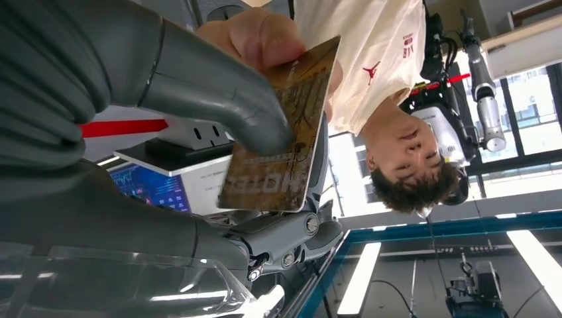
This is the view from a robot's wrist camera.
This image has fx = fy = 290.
Give the range difference of the point at (448, 134) relative to the point at (364, 53). (in millimeters) A rough figure will do.
Answer:
902
What's the range from the camera to the point at (224, 13)? (in millimeters) A rough figure will do.
Answer:
2064
Estimate depth: the point at (389, 33). (in millimeters) A rough figure will do.
Answer:
664
what is distance between the point at (448, 134) and the point at (374, 108)
(in millimeters) A rough figure will do.
Answer:
1053
What's the range from the camera to the point at (387, 37)? (in millimeters) A rough figure will do.
Answer:
667
i need the depth for the point at (374, 108)
(in millimeters) A rough figure will do.
Answer:
766
distance from camera to the point at (356, 112)? (in millimeters) A rough figure will do.
Answer:
750
What's the distance between the point at (387, 37) and the point at (356, 112)? (in millimeters) A rough figure will do.
Answer:
190
